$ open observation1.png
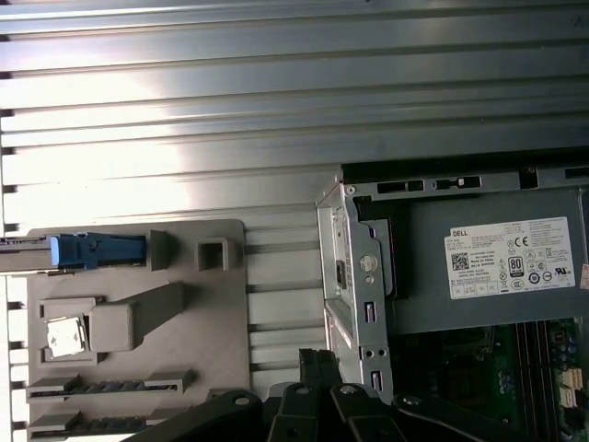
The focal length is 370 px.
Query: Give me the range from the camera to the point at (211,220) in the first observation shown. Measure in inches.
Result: 14.6 in
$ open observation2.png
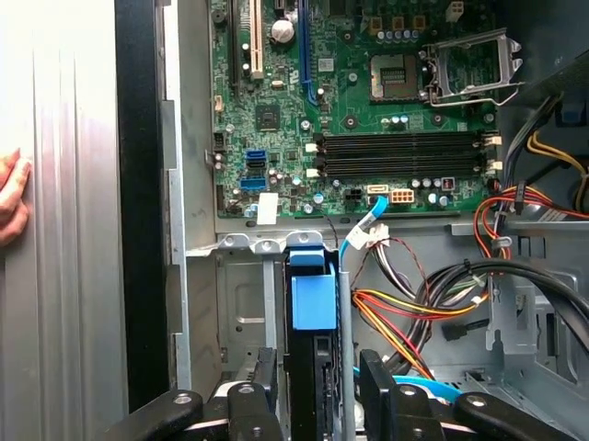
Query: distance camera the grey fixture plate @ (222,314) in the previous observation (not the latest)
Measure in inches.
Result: 14.4 in
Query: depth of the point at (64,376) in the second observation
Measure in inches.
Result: 13.5 in
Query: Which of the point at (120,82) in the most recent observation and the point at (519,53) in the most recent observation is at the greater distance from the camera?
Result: The point at (519,53) in the most recent observation
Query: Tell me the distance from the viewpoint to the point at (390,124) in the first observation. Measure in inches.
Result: 15.1 in
